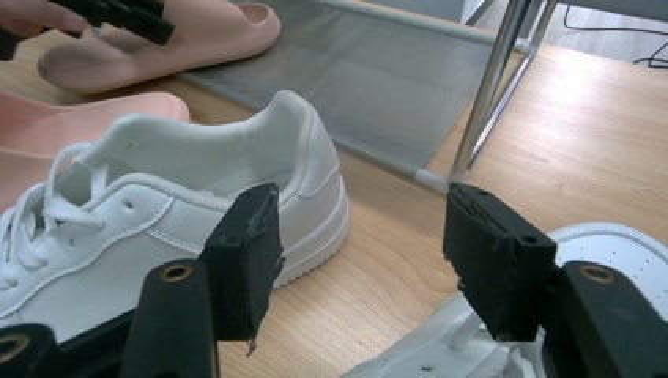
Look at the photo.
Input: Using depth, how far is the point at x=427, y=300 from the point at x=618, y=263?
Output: 10.0 cm
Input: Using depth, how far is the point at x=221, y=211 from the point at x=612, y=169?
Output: 31.1 cm
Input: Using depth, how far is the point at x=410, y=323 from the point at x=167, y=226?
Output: 14.7 cm
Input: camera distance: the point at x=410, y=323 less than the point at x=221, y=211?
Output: no
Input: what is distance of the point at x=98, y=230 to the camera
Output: 14.9 cm
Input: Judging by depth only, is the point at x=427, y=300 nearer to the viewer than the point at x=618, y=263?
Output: no
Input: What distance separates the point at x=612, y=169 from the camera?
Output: 28.3 cm
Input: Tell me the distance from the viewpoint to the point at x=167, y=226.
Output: 15.3 cm
